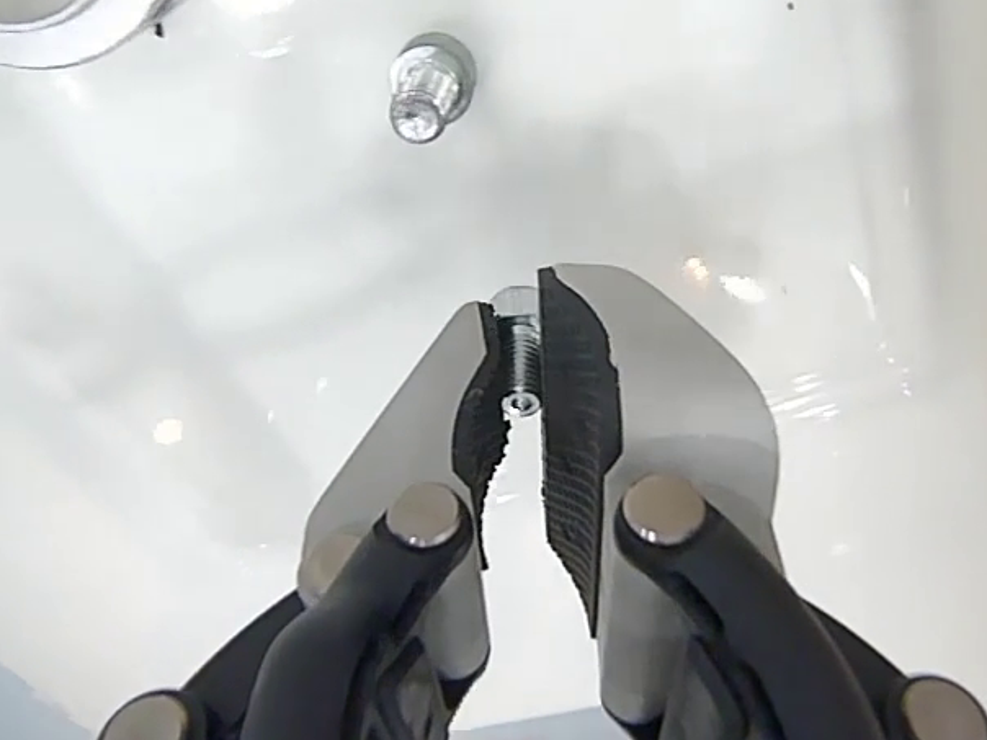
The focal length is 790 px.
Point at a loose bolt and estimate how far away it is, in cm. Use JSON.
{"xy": [432, 87], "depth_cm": 11.7}
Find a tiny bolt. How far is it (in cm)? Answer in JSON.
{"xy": [525, 365], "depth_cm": 12.4}
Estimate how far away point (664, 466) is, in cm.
9.6
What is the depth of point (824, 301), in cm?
15.0
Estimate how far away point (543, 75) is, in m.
0.12
